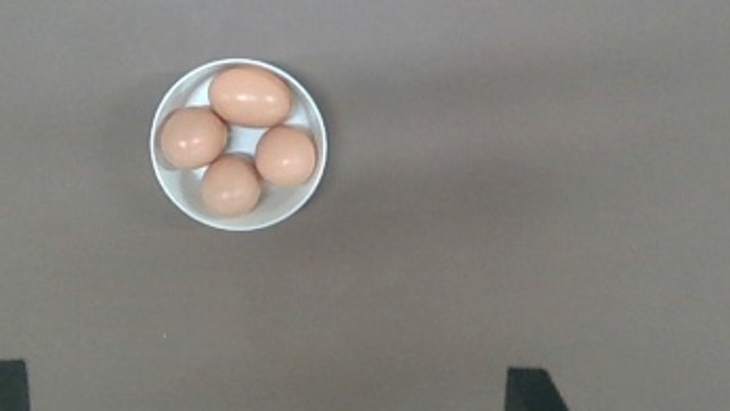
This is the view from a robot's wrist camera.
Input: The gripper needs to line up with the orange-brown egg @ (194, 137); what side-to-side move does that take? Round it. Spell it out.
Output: Three inches left.
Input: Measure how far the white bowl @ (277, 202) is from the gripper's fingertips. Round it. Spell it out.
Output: Sixteen inches.
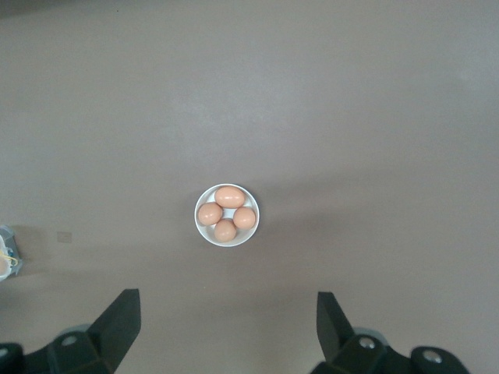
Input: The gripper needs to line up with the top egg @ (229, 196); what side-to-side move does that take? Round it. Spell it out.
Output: One inch left.
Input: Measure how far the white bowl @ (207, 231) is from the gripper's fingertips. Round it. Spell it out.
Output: Sixteen inches.
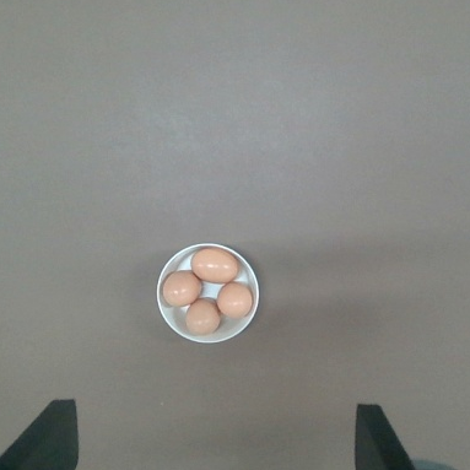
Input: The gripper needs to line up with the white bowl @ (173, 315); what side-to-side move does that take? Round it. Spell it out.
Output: Three inches left.
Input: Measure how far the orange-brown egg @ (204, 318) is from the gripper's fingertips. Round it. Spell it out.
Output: Fifteen inches.
